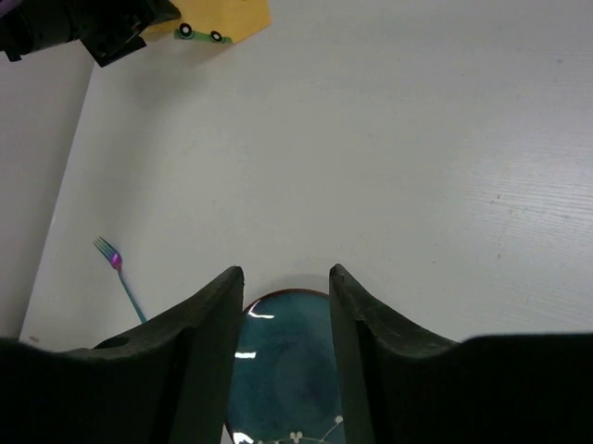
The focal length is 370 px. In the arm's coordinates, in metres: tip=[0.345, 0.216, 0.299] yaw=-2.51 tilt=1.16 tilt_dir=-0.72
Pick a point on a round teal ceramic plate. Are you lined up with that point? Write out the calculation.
Round teal ceramic plate: at (284, 392)
Where the gripper would land if lowered vertically: (409, 295)
Offset right in the picture ≈ -0.144 m
Offset up in the picture ≈ -0.105 m
Picture right, in the arm's axes = (cos(yaw), sin(yaw)) = (cos(-2.51), sin(-2.51)) = (-0.807, -0.590)
Picture up, in the arm's axes = (-sin(yaw), cos(yaw)) = (0.590, -0.807)
Move = offset right × picture right + offset up × picture up = -0.144 × (-0.807, -0.590) + (-0.105) × (0.590, -0.807) = (0.054, 0.170) m
Goal = tip + move = (0.345, 0.216) + (0.054, 0.170) = (0.399, 0.386) m
Distance to move = √(0.054² + 0.170²) = 0.178 m
Lined up (within 0.02 m)? 0.178 ≥ 0.02, so no
